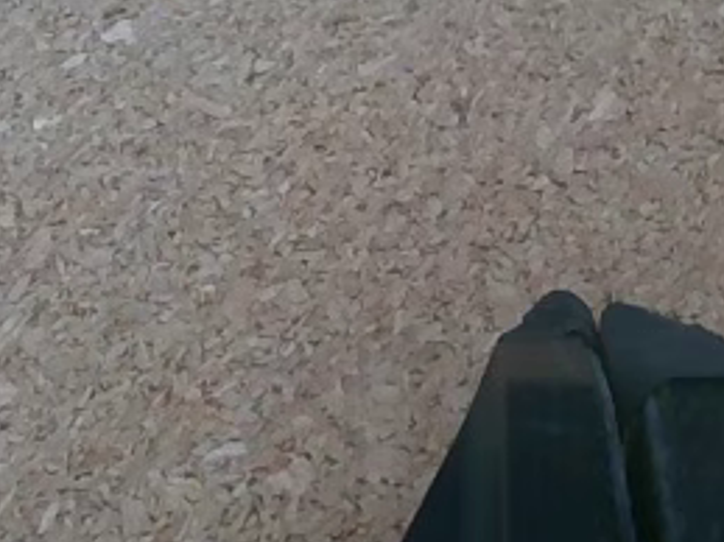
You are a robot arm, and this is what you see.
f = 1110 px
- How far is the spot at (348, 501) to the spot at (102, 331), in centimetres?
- About 3.2 centimetres
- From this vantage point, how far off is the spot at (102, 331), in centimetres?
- About 11.7 centimetres
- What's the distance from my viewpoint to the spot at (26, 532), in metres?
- About 0.104 metres
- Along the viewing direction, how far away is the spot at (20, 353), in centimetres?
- About 11.6 centimetres
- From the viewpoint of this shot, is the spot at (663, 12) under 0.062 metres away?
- No
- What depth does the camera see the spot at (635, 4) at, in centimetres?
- About 14.1 centimetres
